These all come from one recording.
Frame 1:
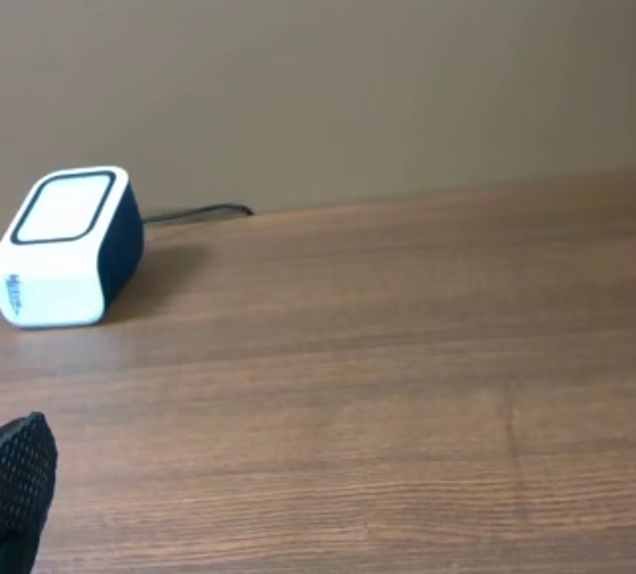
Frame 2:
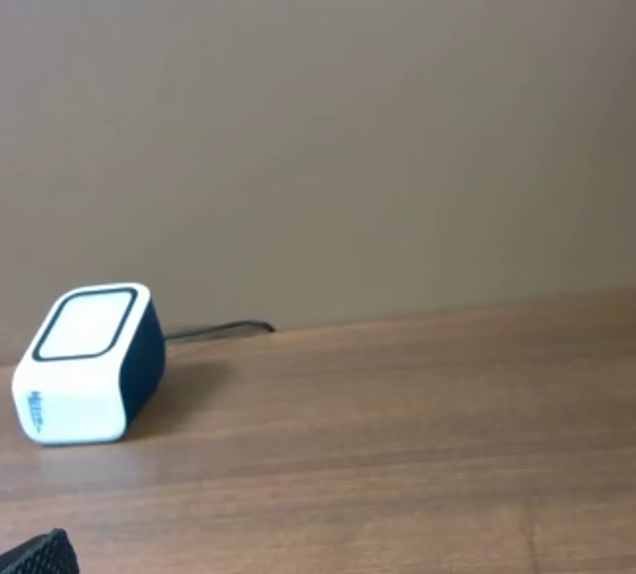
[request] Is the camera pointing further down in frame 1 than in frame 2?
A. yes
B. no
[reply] A
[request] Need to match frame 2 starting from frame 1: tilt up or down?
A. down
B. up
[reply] B
